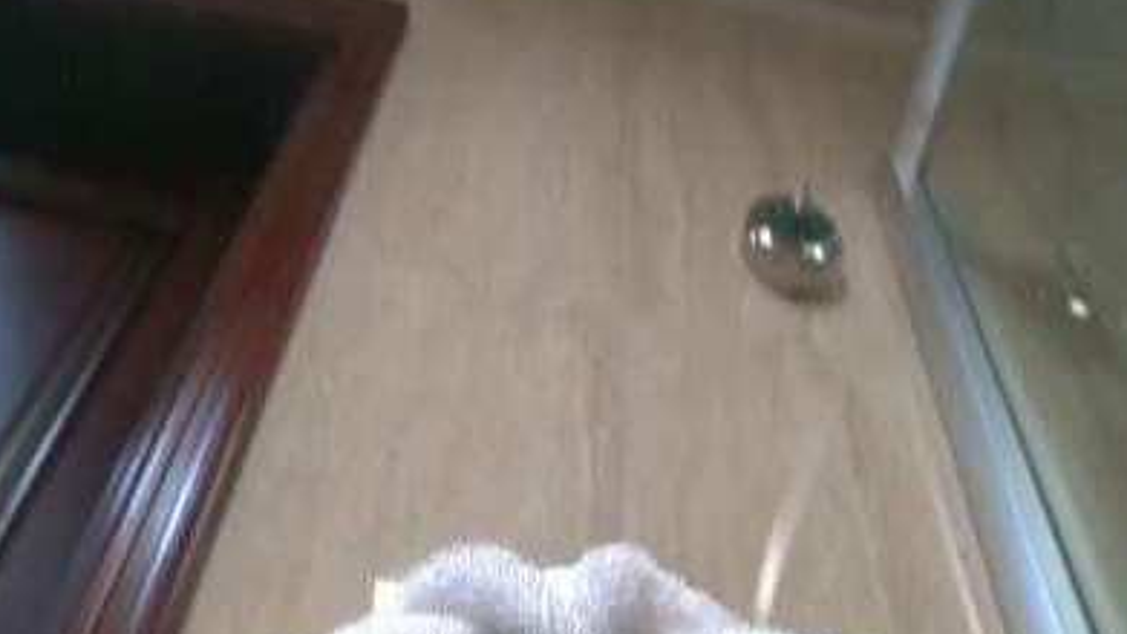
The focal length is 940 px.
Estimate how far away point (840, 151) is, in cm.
91.3
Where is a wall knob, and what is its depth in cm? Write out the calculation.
Location: (796, 240)
Edges: (742, 246), (840, 246)
Size in the image = 840 - 742 = 98 px
True size ≈ 8.1 cm
Depth = focal length × true size / size in the image = 940 × 8.1 / 98 = 77.7 cm
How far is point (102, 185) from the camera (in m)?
0.882
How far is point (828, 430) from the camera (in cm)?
65.4
